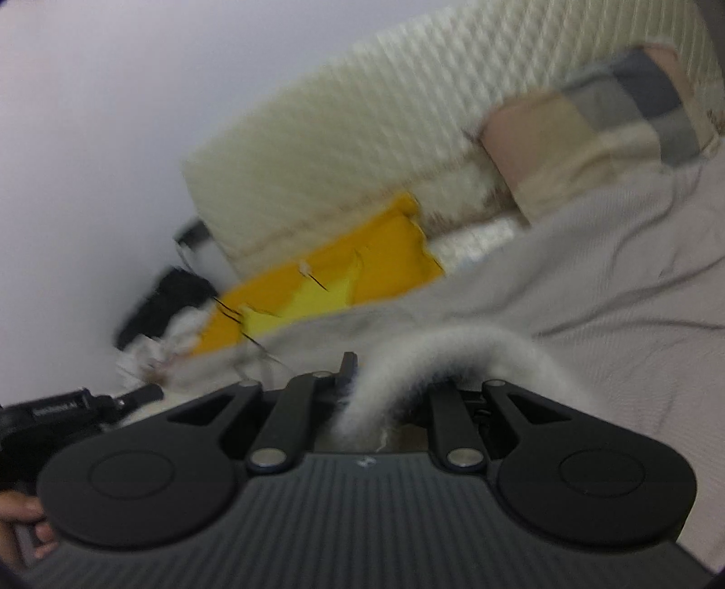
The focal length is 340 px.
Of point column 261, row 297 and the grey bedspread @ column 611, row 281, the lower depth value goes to the grey bedspread @ column 611, row 281.
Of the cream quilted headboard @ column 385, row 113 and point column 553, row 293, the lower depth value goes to point column 553, row 293.
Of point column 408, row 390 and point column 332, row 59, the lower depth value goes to point column 408, row 390.
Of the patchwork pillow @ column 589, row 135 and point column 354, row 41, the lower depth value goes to the patchwork pillow @ column 589, row 135.
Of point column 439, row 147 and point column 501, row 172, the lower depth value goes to point column 501, row 172.
